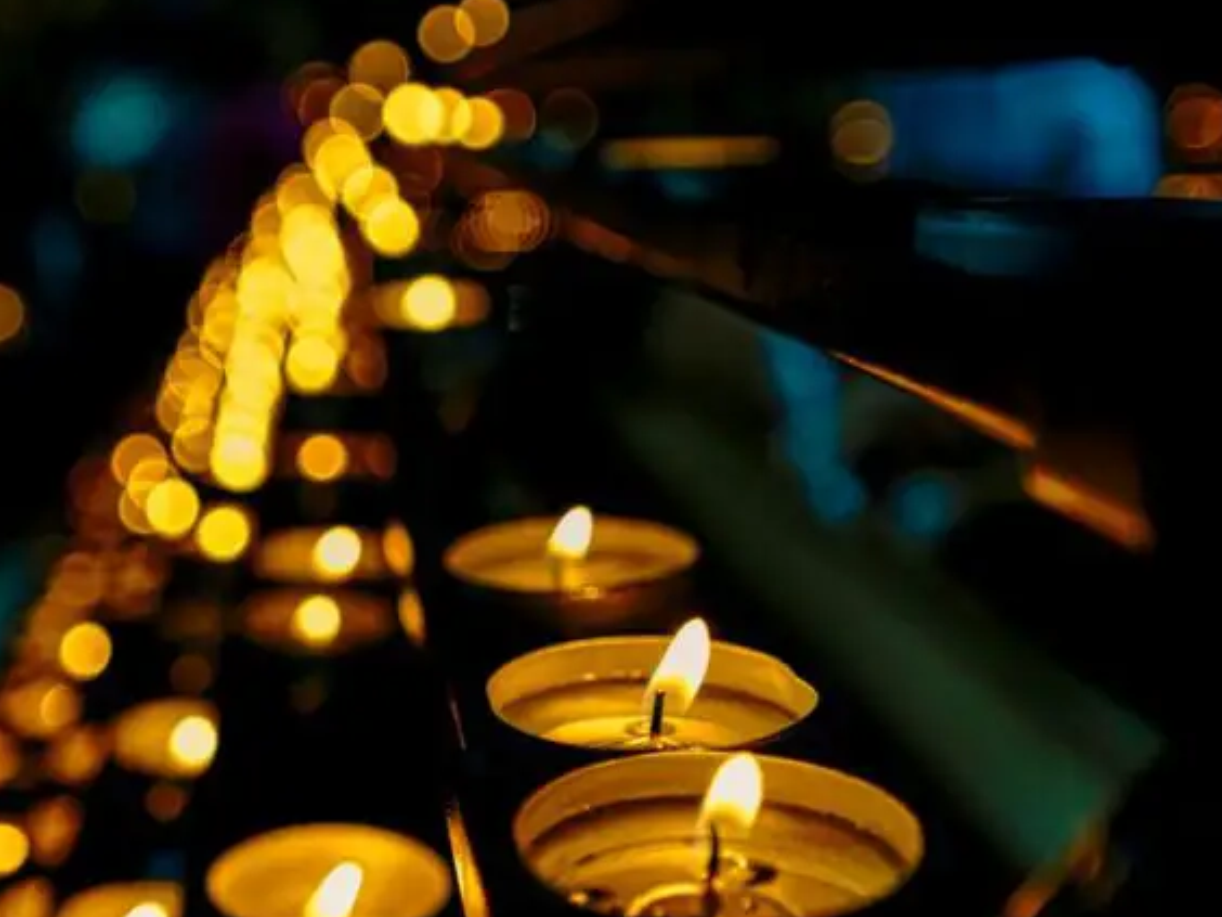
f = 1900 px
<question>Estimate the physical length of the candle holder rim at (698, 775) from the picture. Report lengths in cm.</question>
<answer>about 3.7 cm</answer>
